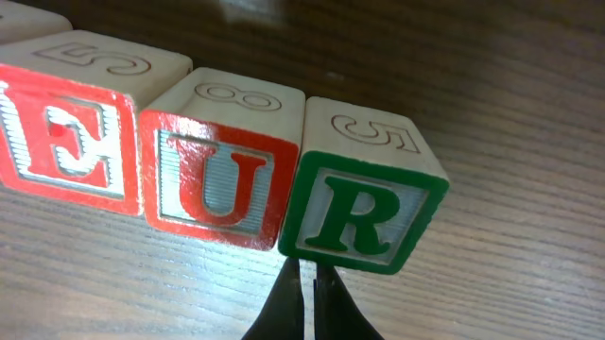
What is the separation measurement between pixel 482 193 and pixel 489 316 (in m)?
0.07

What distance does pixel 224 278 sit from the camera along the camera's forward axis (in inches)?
4.91

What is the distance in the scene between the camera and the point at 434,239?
107 mm

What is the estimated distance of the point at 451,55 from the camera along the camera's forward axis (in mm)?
75

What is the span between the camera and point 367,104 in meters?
0.08

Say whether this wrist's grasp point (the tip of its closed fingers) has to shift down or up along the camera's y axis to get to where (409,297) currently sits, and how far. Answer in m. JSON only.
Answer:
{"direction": "down", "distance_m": 0.018}

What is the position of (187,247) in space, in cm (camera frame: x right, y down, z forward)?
(-4.3, 3.0, 11.6)

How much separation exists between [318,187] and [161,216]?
36mm

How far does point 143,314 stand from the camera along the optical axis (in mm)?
141

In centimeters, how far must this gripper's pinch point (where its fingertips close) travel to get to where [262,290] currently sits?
4.0

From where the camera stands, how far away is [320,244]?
0.07 m

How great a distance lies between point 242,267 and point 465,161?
8.8 centimetres

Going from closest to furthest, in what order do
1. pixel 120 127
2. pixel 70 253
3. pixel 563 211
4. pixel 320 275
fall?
pixel 120 127
pixel 320 275
pixel 563 211
pixel 70 253

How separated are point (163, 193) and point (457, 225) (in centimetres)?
9.2

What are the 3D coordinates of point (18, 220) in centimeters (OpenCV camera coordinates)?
(-10.5, 1.9, 11.3)

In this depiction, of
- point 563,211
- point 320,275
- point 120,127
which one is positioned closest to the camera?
point 120,127

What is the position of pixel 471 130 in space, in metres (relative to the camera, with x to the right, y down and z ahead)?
(0.048, -0.011, 0.085)

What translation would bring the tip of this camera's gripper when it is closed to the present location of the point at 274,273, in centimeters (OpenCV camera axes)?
(-1.0, 0.7, 2.7)

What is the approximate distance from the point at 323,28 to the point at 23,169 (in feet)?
0.24

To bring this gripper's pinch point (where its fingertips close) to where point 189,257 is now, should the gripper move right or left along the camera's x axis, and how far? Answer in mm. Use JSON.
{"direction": "left", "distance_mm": 43}

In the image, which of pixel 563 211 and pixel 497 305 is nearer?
pixel 563 211

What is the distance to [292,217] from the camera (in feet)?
0.21

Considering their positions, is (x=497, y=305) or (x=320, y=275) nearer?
(x=320, y=275)

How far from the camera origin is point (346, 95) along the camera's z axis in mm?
82

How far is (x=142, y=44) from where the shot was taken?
0.08 meters

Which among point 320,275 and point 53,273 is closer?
point 320,275

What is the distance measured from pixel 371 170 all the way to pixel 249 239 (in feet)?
0.10
